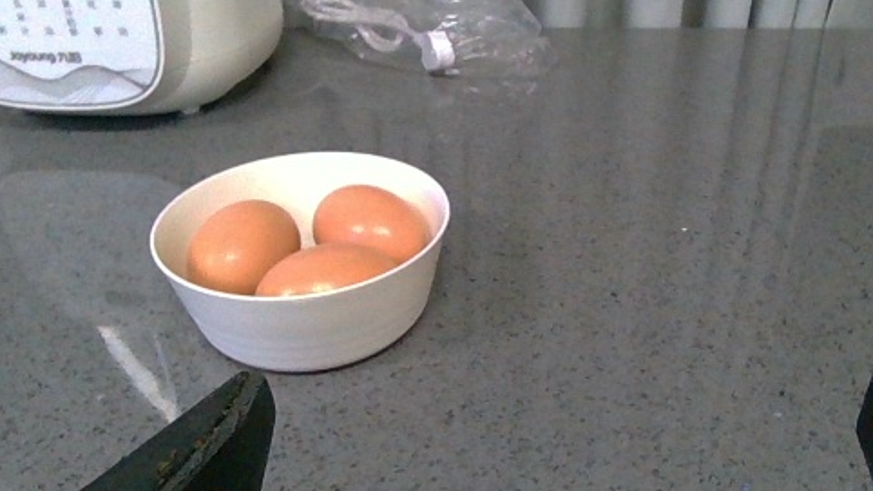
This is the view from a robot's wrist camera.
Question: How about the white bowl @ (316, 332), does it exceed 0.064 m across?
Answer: yes

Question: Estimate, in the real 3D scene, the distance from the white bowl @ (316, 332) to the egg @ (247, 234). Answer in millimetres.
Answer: roughly 59 mm

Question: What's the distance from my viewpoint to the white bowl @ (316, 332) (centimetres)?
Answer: It's about 25.6 cm away.

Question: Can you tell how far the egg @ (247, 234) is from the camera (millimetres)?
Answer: The egg @ (247, 234) sits about 288 mm away.

